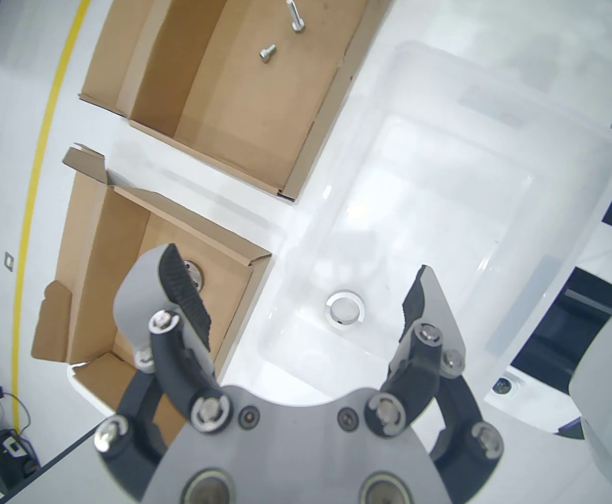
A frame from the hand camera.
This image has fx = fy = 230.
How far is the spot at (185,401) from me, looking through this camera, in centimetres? 6.1 cm.
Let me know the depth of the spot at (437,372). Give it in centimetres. 7.2 cm.
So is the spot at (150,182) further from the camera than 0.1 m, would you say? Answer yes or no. Yes.
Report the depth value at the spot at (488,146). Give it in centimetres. 24.8 cm.
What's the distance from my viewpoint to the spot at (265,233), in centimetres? 31.2 cm.
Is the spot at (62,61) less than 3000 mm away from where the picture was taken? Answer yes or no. Yes.
